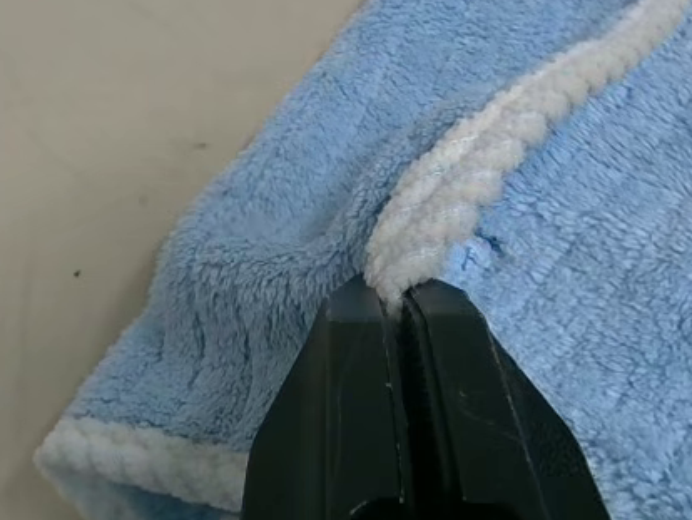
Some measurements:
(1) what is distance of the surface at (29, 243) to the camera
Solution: The estimated depth of the surface at (29, 243) from the camera is 139 millimeters.
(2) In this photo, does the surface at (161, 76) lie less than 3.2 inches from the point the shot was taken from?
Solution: No.
